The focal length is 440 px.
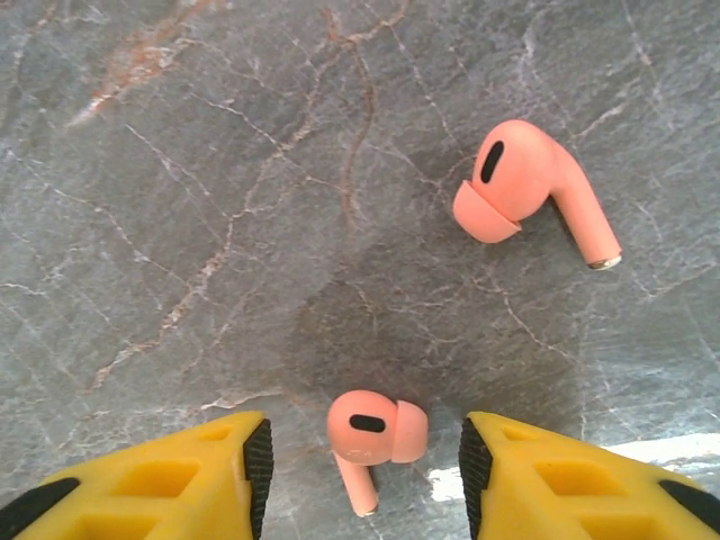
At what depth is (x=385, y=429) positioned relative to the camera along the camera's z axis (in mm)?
90

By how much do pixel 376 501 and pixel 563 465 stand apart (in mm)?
51

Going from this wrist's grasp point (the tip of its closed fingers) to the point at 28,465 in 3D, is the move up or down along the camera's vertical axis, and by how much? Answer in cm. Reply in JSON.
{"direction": "down", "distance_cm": 2.6}

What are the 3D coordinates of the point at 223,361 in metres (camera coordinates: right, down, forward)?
(-0.035, 0.024, 0.110)

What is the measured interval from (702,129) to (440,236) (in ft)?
0.165

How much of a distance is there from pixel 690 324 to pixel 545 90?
2.08 inches

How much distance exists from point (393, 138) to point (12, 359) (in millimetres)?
126

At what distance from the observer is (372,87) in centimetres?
9.0

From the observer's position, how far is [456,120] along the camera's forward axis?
0.287 ft

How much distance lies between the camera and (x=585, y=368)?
3.54 inches

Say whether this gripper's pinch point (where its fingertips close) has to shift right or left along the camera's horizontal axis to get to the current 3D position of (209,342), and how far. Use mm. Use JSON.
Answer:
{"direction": "left", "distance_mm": 39}

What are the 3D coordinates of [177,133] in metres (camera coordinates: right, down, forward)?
(-0.044, -0.031, 0.102)

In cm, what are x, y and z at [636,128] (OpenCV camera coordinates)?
(5.0, -2.5, 8.0)

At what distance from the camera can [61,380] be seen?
0.124 meters

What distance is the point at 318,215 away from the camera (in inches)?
3.84

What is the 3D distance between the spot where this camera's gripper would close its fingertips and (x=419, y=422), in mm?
11

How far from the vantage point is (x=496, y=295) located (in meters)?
0.092

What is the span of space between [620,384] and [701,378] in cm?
1.4

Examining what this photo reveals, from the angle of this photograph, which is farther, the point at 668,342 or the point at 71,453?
the point at 71,453

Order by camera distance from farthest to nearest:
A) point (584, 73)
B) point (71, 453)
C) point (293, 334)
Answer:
1. point (71, 453)
2. point (293, 334)
3. point (584, 73)

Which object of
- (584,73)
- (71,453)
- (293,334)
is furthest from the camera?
(71,453)

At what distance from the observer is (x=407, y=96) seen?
0.089 m

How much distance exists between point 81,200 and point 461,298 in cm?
9.8

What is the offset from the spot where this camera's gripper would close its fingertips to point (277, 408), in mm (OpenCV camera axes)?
(-22, 0, 16)

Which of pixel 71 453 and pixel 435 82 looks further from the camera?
pixel 71 453

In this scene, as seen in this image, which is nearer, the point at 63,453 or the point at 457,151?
the point at 457,151

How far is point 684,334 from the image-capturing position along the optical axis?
84 mm
